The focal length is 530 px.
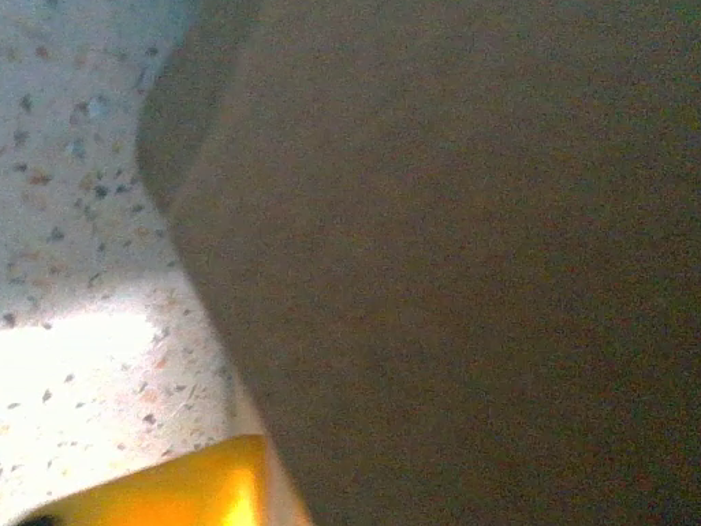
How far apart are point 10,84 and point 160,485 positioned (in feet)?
0.236

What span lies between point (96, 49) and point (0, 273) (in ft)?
0.151

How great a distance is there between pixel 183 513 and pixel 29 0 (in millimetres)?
85

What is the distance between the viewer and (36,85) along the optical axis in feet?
0.300

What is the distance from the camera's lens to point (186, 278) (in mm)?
120

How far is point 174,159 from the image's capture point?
9.5 centimetres

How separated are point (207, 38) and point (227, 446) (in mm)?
70

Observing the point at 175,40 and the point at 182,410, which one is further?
the point at 182,410

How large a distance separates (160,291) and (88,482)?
0.052 metres

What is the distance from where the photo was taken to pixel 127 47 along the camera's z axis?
97 mm

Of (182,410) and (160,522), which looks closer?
(160,522)

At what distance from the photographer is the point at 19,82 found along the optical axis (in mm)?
90

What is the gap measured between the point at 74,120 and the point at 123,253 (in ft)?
0.092

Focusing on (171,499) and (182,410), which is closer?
(171,499)

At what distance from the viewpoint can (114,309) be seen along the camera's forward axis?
11.4cm

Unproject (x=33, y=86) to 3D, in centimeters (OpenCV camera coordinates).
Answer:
(-5.6, -3.1, 9.1)

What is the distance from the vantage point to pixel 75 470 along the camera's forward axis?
0.402ft

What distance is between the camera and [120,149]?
103 millimetres

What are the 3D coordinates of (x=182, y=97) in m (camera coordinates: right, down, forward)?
(-0.031, -0.030, 0.096)

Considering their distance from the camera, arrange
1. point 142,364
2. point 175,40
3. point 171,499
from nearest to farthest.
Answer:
point 171,499 < point 175,40 < point 142,364

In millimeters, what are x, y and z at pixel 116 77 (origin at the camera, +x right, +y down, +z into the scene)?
(-44, -35, 98)

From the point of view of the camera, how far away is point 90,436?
121 mm

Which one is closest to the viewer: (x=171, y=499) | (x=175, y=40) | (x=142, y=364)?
(x=171, y=499)
